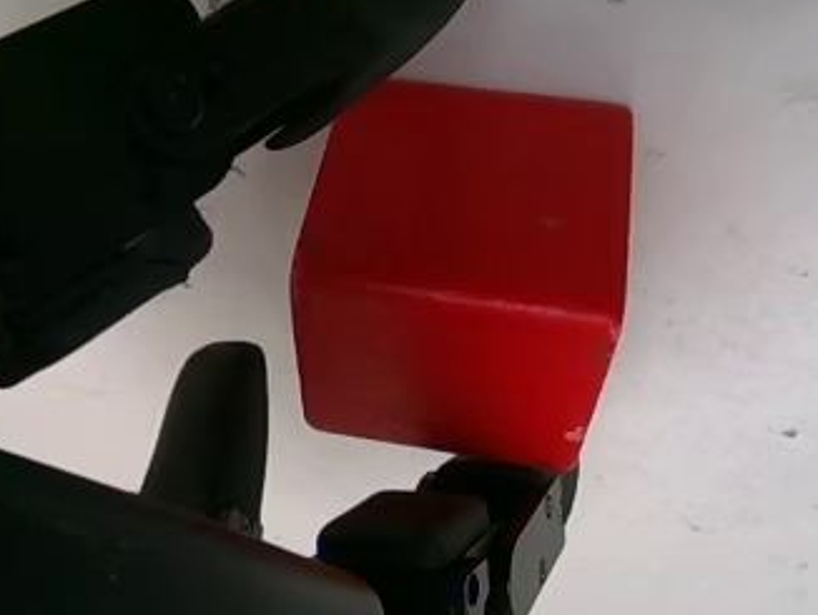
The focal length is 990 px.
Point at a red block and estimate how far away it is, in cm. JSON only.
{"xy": [462, 244], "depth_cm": 14.8}
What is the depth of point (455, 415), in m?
0.156
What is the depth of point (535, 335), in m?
0.144
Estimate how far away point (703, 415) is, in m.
0.238
